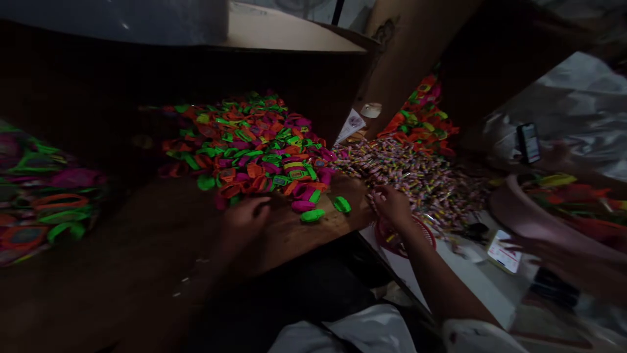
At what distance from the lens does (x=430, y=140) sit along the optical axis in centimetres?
66.0

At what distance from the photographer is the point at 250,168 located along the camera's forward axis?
1.313 ft

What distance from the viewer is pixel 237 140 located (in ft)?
1.761

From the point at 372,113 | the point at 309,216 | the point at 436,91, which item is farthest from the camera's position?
the point at 436,91

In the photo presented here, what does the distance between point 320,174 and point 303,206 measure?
0.164 meters

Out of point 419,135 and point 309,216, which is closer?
point 309,216

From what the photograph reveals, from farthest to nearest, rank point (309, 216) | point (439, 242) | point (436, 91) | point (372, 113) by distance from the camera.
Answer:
point (436, 91)
point (372, 113)
point (439, 242)
point (309, 216)

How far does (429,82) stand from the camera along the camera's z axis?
0.705 m

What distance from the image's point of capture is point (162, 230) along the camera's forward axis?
326mm

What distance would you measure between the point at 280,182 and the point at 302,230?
0.171 metres

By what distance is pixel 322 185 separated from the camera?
446 millimetres

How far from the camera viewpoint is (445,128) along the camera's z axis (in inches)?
27.82

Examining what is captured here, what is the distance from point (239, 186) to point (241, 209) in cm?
14.6

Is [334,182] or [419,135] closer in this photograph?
[334,182]

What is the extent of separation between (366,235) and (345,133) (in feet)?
1.509

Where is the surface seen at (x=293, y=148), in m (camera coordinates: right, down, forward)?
(-0.050, -0.127, 0.515)

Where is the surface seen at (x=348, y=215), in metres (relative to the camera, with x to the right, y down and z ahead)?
(0.106, 0.138, 0.413)

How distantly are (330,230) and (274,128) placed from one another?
463mm

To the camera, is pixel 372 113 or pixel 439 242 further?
pixel 372 113

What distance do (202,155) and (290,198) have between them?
300 mm

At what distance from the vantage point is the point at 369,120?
0.608 m

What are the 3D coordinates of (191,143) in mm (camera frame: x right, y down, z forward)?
(-340, -132, 447)

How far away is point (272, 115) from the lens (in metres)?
0.552
